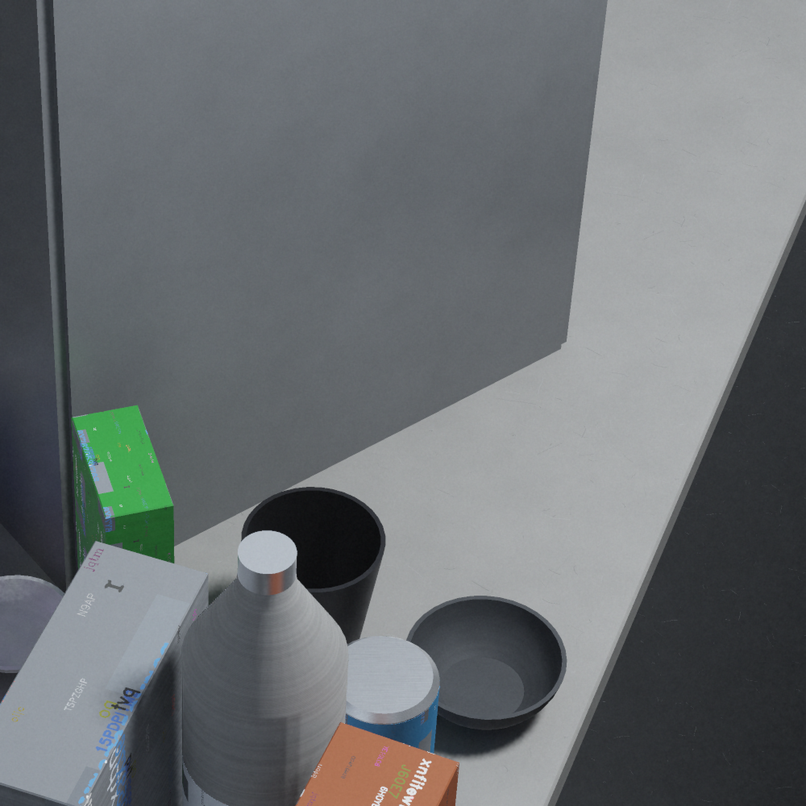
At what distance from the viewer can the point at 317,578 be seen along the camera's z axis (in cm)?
181.9

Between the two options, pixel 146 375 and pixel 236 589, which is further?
pixel 146 375

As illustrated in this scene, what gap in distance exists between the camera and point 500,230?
1886mm

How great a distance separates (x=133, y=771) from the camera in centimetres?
152.1

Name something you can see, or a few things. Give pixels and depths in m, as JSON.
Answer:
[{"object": "bowl", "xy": [491, 660], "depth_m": 1.802}]

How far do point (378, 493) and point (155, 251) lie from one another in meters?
0.30

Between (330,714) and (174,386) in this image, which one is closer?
(330,714)

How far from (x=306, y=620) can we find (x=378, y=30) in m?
0.40

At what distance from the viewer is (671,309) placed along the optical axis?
6.742 feet

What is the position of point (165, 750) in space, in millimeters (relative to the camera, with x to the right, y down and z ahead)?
(-131, 192, 1575)

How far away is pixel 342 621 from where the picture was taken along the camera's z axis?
1.75m

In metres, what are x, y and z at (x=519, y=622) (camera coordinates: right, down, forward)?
(0.074, 0.139, 1.798)

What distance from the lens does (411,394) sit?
1934 mm

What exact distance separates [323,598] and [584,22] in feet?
1.33

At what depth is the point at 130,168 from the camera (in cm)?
162.1

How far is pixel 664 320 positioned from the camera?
204.6cm

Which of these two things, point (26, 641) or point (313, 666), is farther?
point (26, 641)

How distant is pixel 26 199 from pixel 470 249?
0.36 m
